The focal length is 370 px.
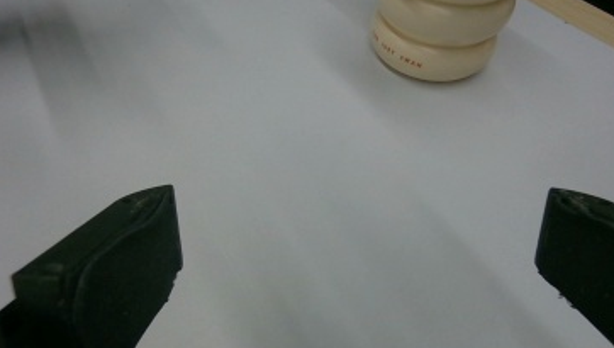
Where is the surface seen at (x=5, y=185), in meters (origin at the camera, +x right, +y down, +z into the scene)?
(-0.184, 0.007, 0.235)

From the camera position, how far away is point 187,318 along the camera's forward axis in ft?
0.61

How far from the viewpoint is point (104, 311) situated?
0.06m

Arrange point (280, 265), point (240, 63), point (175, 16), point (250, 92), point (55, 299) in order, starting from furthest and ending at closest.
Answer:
point (175, 16), point (240, 63), point (250, 92), point (280, 265), point (55, 299)

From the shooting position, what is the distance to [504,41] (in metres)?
0.32

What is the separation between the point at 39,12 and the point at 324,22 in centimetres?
25.8

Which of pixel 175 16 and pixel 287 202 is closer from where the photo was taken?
pixel 287 202

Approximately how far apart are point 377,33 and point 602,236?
0.829 ft

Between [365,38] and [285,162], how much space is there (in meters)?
0.15

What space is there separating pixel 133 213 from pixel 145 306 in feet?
0.06

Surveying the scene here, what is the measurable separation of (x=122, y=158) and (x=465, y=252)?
0.727 feet

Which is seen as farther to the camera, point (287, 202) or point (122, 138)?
point (122, 138)

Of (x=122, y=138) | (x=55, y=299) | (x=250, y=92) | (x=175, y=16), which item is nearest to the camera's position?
(x=55, y=299)

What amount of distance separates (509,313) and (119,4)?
0.40 m

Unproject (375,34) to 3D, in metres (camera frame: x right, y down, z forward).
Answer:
(0.055, -0.111, 0.290)

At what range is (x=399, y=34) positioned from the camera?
0.27 metres

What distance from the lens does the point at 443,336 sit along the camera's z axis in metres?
0.18

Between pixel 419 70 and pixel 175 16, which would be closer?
pixel 419 70

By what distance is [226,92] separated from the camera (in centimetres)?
28.4

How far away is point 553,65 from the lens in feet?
0.99

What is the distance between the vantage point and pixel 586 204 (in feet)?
0.24

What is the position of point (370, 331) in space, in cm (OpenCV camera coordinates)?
(3.2, 7.9, 18.2)

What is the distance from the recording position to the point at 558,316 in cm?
18.4
